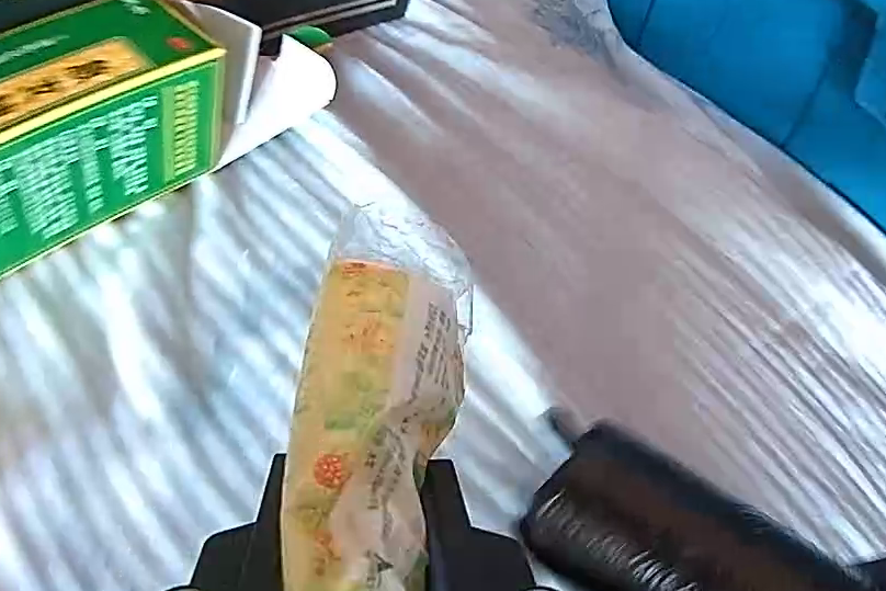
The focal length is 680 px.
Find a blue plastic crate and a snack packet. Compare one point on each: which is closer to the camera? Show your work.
Blue plastic crate: pixel (885, 7), depth ~ 18.1 cm
Snack packet: pixel (379, 384), depth ~ 10.8 cm
Comparison: 10.8 < 18.1
Answer: snack packet
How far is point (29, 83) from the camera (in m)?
0.159
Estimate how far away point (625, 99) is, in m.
0.286
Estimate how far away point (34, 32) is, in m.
0.173
